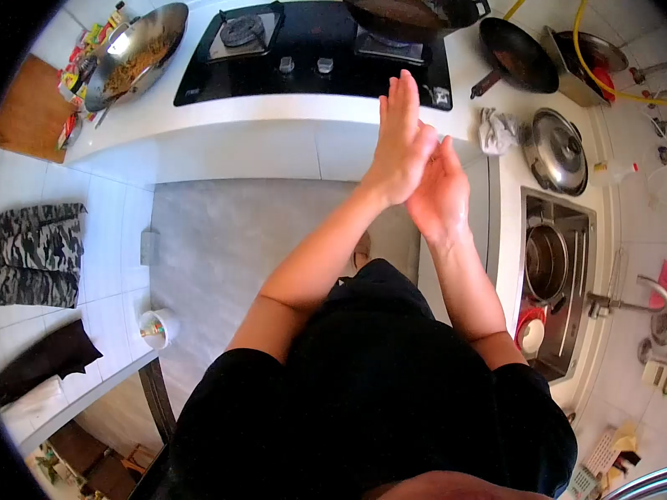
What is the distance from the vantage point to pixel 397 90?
0.25 meters

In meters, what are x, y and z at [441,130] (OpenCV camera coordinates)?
(0.259, -0.299, 0.539)

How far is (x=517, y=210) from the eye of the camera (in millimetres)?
539

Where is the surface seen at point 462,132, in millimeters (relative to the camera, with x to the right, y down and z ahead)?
(317, -303, 536)

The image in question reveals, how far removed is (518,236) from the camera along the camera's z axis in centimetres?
53.9

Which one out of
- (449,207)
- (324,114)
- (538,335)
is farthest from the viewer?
(538,335)

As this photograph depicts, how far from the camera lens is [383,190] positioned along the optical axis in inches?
10.09

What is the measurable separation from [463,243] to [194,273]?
4.712 feet

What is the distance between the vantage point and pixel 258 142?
1.13m

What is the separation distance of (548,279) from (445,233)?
75.0 centimetres

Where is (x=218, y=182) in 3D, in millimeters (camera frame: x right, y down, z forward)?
(-657, -383, 1310)

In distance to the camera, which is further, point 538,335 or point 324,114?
point 538,335

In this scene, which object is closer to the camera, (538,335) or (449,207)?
(449,207)

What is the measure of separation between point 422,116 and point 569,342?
0.93m

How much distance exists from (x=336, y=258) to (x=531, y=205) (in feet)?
2.36

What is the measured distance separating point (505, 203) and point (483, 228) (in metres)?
0.11

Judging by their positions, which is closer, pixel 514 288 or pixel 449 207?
pixel 449 207

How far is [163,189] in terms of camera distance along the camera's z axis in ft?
4.40

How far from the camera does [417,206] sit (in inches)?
11.23

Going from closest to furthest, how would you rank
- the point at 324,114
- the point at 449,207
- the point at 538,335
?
the point at 449,207
the point at 324,114
the point at 538,335

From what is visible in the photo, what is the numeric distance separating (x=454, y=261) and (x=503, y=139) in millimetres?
459

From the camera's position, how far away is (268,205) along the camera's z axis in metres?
1.29

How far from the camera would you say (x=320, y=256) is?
31.7cm
